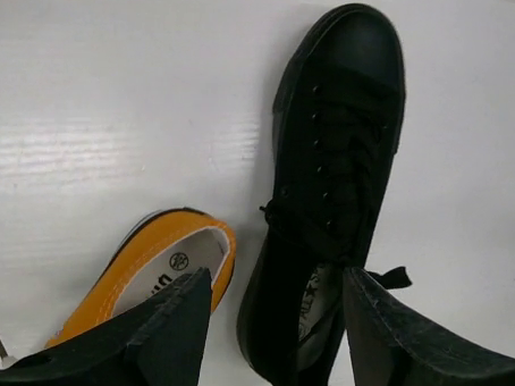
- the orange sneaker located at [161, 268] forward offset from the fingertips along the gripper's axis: 65 millimetres
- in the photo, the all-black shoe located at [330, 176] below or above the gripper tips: above
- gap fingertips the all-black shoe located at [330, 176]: 125 millimetres
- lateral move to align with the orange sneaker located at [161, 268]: 72 millimetres to the left
